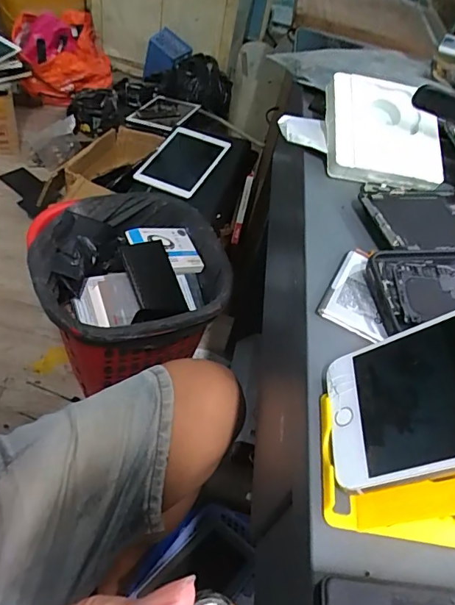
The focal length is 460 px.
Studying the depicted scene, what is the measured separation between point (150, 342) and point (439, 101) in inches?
20.83

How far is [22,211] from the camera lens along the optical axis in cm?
131.9

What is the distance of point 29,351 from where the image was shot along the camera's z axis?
1.038 meters

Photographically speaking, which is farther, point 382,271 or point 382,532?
point 382,271

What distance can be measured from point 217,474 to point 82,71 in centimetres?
137.1

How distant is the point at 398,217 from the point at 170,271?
0.555m

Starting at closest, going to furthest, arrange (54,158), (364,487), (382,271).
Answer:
1. (364,487)
2. (382,271)
3. (54,158)

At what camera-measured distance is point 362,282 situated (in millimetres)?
318

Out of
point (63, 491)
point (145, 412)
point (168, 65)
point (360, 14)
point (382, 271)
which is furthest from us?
point (168, 65)

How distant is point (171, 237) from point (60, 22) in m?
1.134

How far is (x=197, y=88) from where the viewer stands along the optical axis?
1.646 m

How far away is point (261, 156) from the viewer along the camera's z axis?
122.4cm

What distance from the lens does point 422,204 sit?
381 mm

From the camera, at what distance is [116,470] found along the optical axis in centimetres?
40.6

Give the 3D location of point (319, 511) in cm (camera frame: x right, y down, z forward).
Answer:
(4.4, 9.9, 21.7)

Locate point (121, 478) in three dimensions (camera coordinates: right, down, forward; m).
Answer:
(-0.095, 0.158, 0.408)

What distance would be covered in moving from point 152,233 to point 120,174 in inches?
15.57

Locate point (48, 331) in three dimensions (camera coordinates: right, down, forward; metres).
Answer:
(-0.426, 0.068, 1.092)

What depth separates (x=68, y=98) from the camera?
1.641 meters

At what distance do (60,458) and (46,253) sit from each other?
0.442 meters

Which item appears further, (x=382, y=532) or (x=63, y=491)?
(x=63, y=491)

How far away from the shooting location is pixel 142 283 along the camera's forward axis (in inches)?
33.60

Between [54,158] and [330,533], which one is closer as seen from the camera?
[330,533]
